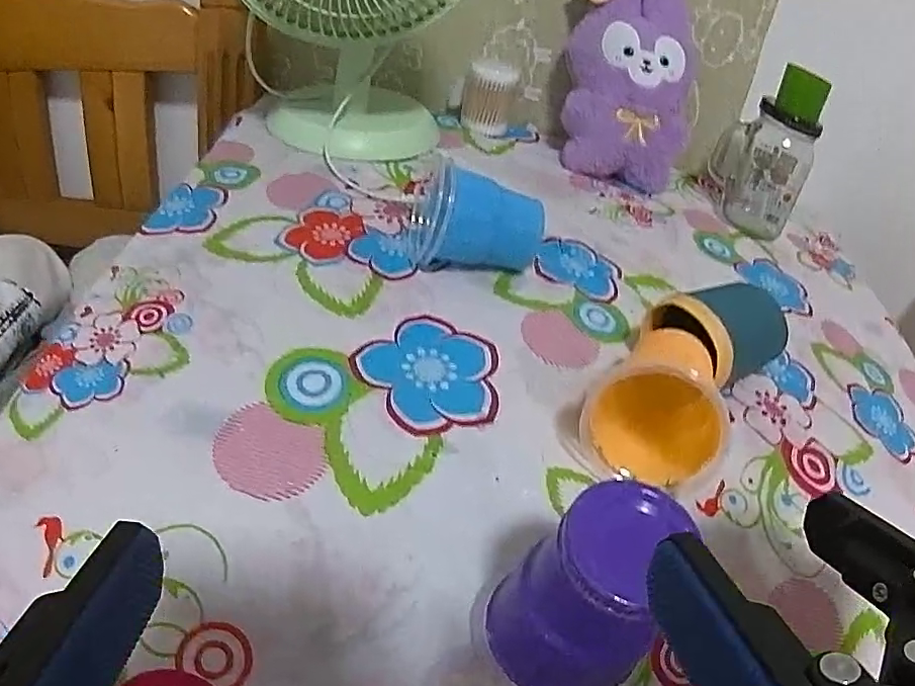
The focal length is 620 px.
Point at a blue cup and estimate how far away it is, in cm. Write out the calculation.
Location: (470, 221)
Edge pixels: (415, 207), (534, 255)
Apparent span = sqrt((534 - 415)**2 + (255 - 207)**2) = 128 px
Actual span ~ 8.8 cm
Distance = focal length * actual span / apparent span = 620 * 8.8 / 128 = 42.6 cm
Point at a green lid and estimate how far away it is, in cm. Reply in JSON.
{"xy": [801, 93], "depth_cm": 47.9}
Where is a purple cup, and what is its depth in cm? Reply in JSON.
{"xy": [565, 622], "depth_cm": 18.9}
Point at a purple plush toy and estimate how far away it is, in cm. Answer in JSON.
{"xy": [633, 61], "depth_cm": 53.7}
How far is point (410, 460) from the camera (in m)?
0.30
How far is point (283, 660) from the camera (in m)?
0.22
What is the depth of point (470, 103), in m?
0.63
